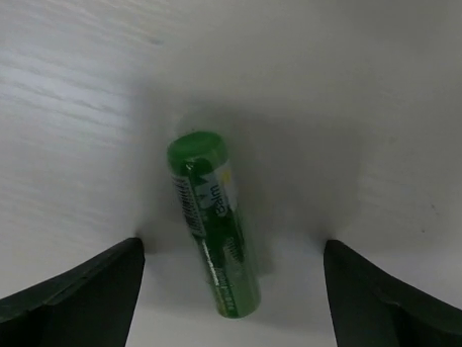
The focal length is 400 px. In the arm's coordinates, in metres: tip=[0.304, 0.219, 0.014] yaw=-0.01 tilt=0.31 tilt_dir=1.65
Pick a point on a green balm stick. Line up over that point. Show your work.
Green balm stick: pixel (213, 224)
Spot straight below the gripper: (232, 248)
Gap right in the picture ≈ -0.004 m
Gap up in the picture ≈ 0.023 m
Picture right, in the arm's axes = (cos(yaw), sin(yaw)) = (cos(-0.01), sin(-0.01)) = (1.000, -0.010)
Picture up, in the arm's axes = (-sin(yaw), cos(yaw)) = (0.010, 1.000)
Move = gap right * picture right + gap up * picture up = -0.004 * (1.000, -0.010) + 0.023 * (0.010, 1.000) = (-0.004, 0.023) m
Goal = tip + move = (0.304, 0.219) + (-0.004, 0.023) = (0.300, 0.242) m
Length of the move = sqrt((-0.004)^2 + 0.023^2) = 0.023 m
Lined up before moving (within 0.02 m)? 0.023 >= 0.02, so no
